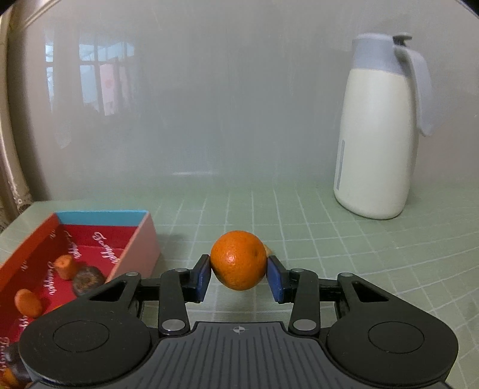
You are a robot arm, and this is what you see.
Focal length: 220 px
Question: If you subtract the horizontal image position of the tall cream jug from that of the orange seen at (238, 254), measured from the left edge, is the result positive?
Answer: no

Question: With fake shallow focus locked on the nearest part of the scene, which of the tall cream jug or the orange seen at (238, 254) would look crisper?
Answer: the orange

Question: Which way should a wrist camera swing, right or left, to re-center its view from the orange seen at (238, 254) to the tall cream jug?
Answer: right

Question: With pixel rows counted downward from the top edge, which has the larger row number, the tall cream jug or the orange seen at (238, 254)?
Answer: the orange

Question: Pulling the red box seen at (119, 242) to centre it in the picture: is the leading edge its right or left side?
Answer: right

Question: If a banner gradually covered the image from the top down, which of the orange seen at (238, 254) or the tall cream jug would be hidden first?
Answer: the tall cream jug

